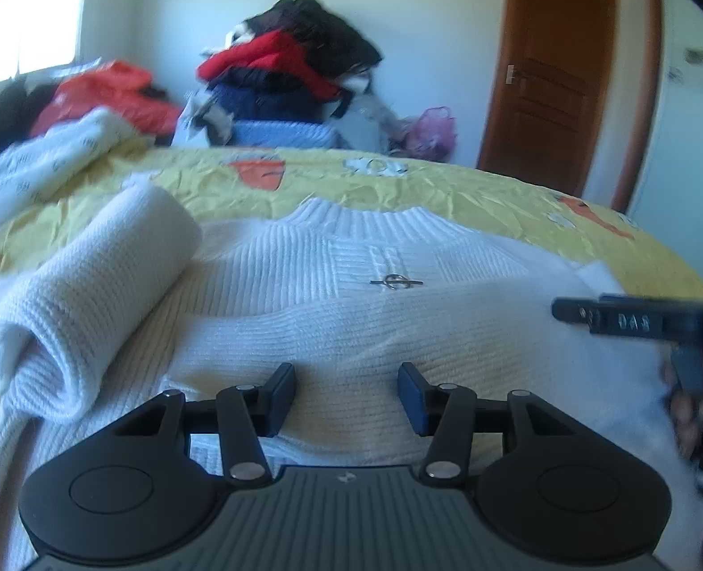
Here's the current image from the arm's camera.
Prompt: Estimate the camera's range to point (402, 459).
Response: approx. 0.118m

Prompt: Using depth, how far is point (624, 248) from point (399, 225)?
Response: approx. 0.376m

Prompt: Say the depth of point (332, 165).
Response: approx. 0.453m

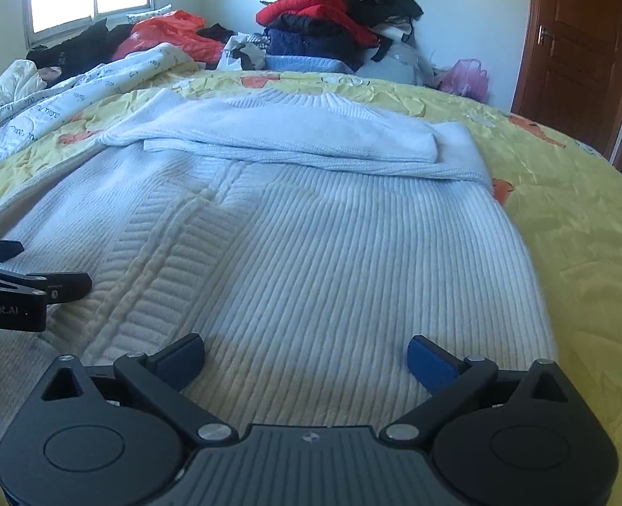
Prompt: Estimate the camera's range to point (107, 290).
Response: approx. 0.158m

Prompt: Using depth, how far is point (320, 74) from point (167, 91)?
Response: approx. 0.386m

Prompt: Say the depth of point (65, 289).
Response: approx. 0.142m

